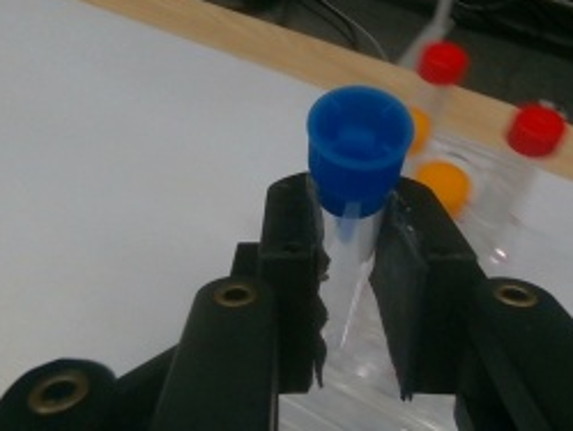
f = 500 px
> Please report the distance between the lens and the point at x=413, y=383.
Roughly 3.3in from the viewpoint.
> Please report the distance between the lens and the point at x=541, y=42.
Roughly 65.3in from the viewpoint.
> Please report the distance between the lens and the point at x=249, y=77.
Roughly 16.1in from the viewpoint.
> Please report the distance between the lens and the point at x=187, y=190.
Roughly 12.9in from the viewpoint.
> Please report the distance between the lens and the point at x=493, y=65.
Roughly 61.2in from the viewpoint.
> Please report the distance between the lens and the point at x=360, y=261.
Roughly 3.7in from the viewpoint.
